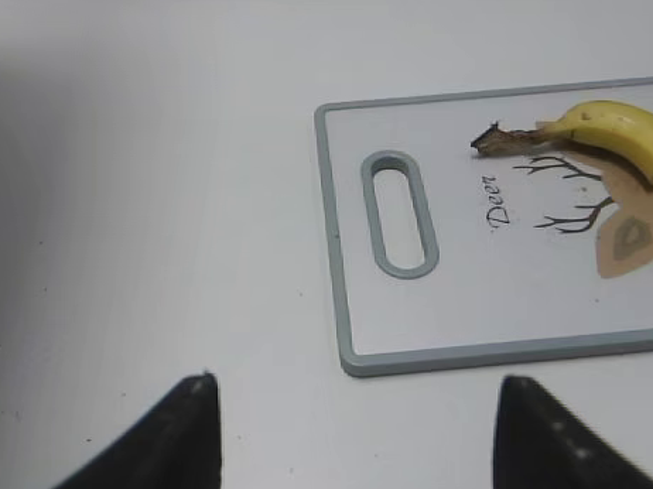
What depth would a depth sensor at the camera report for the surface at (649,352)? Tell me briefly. I'd estimate 383 millimeters.
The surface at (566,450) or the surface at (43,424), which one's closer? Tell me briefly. The nearer one is the surface at (566,450).
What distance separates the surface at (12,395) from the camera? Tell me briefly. It's roughly 382 millimeters from the lens.
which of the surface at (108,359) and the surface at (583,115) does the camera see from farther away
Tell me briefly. The surface at (583,115) is the more distant one.
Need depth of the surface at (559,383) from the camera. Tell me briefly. 373 millimeters.
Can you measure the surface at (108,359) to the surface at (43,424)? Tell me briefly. 46 millimeters
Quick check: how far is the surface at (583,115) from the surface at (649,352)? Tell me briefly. About 171 millimeters apart.
